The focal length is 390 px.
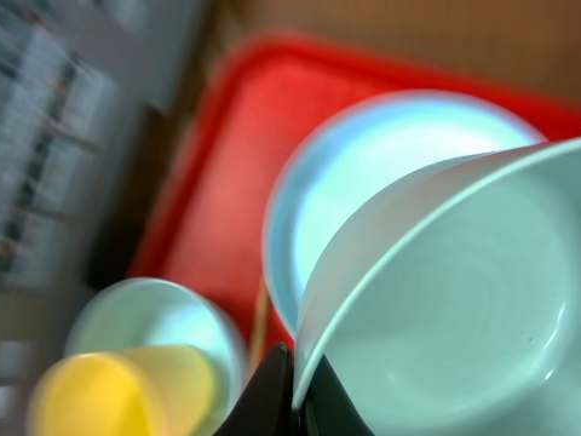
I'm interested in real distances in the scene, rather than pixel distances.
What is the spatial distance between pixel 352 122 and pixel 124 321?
0.207 metres

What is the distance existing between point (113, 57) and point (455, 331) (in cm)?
26.6

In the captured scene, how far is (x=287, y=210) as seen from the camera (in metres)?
0.268

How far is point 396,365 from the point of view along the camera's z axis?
13.4 cm

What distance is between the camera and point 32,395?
0.280 metres

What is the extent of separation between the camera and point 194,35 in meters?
0.327

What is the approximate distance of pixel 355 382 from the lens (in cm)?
13.2

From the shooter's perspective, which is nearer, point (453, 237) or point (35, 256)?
point (453, 237)

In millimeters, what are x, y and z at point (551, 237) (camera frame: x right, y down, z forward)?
(85, 7, 126)

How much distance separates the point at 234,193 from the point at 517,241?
0.206m

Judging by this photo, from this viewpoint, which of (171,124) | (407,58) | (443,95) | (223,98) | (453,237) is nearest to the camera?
(453,237)

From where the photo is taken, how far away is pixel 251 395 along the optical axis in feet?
0.219

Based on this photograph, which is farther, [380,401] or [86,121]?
[86,121]

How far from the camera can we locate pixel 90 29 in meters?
0.245

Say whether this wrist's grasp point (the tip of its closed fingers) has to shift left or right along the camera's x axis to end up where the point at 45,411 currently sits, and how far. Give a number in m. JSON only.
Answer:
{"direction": "left", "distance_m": 0.135}

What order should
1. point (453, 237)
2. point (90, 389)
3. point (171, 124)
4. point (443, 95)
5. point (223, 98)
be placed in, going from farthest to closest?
point (171, 124), point (223, 98), point (443, 95), point (90, 389), point (453, 237)

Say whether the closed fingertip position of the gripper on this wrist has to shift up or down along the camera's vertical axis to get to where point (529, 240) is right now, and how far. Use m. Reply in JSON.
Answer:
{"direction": "up", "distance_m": 0.027}

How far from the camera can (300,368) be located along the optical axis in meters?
0.073

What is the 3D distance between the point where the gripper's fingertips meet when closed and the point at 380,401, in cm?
5.6

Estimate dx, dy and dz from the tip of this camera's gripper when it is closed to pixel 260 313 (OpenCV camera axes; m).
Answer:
(-0.021, 0.031, 0.178)

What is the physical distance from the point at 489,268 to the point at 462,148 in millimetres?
139

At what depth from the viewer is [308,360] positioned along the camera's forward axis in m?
0.071

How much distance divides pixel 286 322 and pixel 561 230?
6.61 inches

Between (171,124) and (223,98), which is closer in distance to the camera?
(223,98)

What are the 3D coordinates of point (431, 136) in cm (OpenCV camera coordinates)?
(9.1, -5.2, 25.1)

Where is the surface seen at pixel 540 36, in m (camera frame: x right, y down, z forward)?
(0.164, -0.119, 0.254)

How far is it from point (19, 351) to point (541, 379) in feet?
0.983
